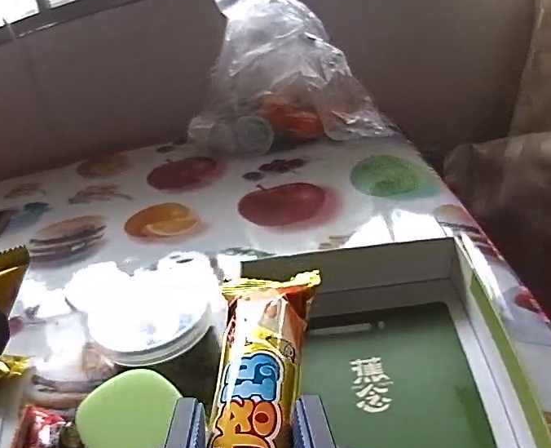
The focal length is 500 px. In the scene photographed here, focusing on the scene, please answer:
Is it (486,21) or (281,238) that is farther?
(486,21)

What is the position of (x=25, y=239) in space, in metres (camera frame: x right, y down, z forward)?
(-0.267, 0.012, 0.492)

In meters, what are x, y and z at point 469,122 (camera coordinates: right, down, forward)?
(0.293, -0.158, 0.712)

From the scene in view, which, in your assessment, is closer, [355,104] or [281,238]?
[281,238]

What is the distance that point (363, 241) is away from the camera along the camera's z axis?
398 millimetres

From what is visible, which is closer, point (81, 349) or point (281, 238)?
point (81, 349)

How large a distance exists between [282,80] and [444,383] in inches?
14.54

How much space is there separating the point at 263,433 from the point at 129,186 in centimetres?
48.6

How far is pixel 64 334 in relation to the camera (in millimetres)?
345

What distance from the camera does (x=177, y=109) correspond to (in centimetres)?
67.8

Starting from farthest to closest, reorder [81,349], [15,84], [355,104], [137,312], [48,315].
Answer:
[15,84] > [355,104] > [48,315] > [81,349] > [137,312]

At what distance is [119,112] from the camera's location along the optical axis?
2.211 ft

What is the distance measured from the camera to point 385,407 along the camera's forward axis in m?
0.253

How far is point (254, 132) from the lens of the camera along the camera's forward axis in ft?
1.887

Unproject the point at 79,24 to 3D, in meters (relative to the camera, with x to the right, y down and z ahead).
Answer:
(-0.264, -0.284, 0.621)

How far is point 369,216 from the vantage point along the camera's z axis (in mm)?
428

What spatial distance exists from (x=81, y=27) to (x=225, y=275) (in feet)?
1.501

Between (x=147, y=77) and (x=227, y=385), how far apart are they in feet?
2.002

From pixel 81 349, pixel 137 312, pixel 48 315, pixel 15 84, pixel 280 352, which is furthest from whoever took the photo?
pixel 15 84

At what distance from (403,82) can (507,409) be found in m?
0.545

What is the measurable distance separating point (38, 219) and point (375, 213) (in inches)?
14.55

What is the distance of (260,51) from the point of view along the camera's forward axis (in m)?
0.515

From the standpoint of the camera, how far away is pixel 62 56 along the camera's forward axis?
637mm
